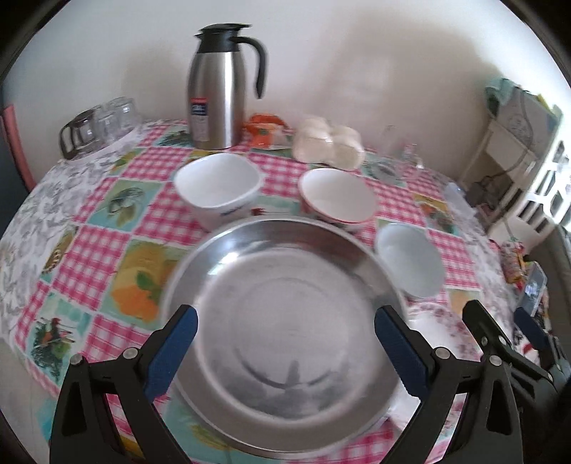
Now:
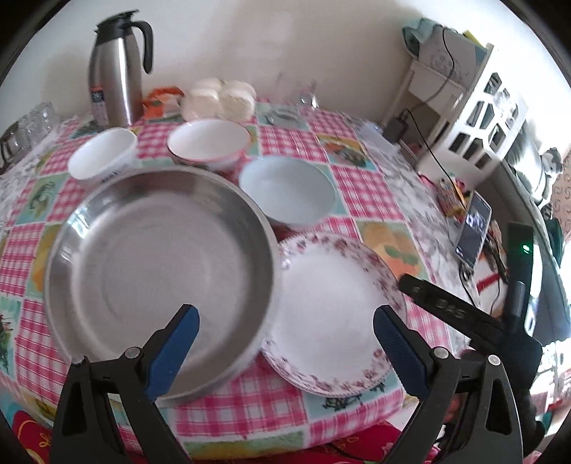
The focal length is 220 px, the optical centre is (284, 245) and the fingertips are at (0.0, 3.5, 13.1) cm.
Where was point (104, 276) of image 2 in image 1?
[233, 324]
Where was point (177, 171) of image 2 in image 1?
[325, 230]
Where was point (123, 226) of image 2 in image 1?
[254, 272]
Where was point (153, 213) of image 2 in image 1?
[289, 266]
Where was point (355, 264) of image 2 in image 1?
[446, 330]
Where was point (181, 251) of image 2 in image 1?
[319, 312]
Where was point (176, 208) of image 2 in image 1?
[313, 266]
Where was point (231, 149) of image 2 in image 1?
[366, 213]
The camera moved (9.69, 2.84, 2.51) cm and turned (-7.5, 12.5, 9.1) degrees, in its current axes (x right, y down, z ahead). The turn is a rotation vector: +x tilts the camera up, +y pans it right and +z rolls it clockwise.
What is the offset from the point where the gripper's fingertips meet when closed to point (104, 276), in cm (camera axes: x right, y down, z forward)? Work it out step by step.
In image 1: (233, 324)
Lens distortion: too large to triangulate
Depth ≈ 15.4 cm
Right of the camera ≈ -17.0 cm
Down from the camera ≈ 2.9 cm
From the fingertips = (right, down, depth) - fingertips = (-17.0, 2.9, 15.4) - (0.0, 3.5, 13.1) = (-17.0, -0.6, 2.3) cm
If I closed now, would that point be between the fingertips? no
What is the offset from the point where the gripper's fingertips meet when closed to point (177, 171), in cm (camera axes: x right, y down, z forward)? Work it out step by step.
In image 1: (325, 230)
Lens distortion: too large to triangulate
Depth ≈ 20.9 cm
Right of the camera ≈ -11.6 cm
Down from the camera ≈ -8.1 cm
From the fingertips = (right, down, depth) - fingertips = (-11.6, -8.1, 20.9) - (0.0, 3.5, 13.1) = (-11.6, -11.6, 7.8) cm
If I closed now, would that point be between the fingertips? no
